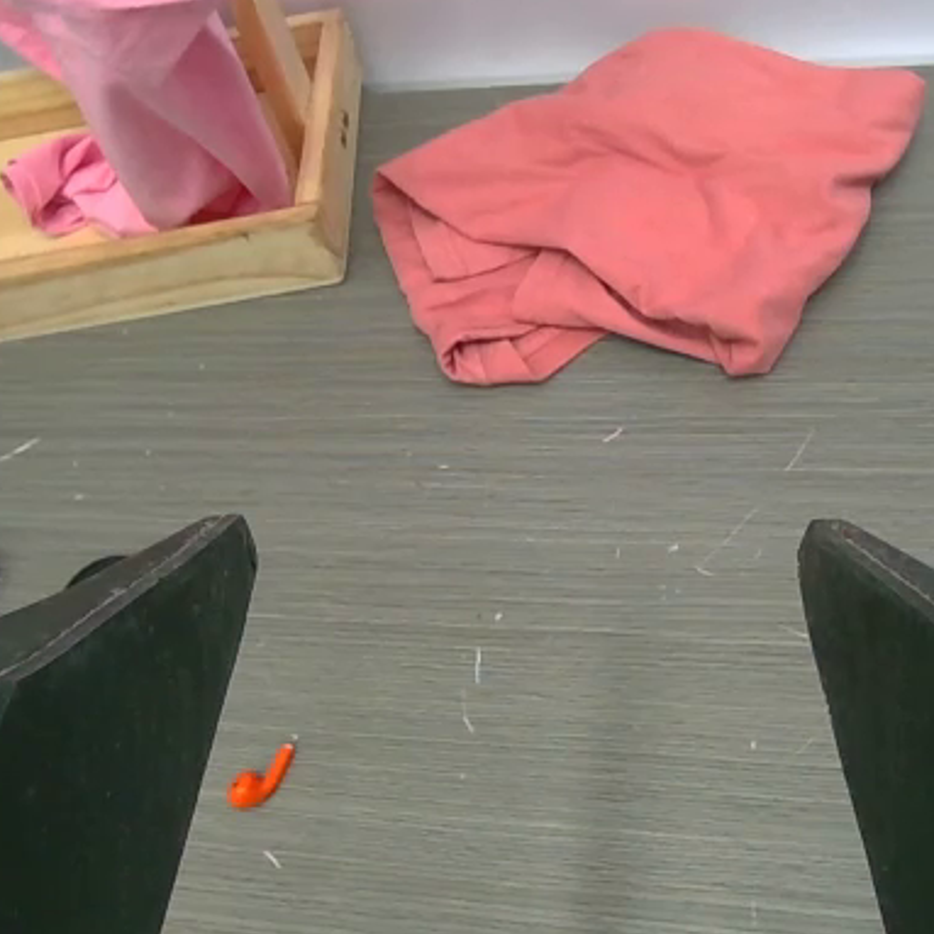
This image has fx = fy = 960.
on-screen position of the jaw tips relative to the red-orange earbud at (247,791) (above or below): above
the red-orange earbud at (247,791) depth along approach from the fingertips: 2 in
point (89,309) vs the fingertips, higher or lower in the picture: higher
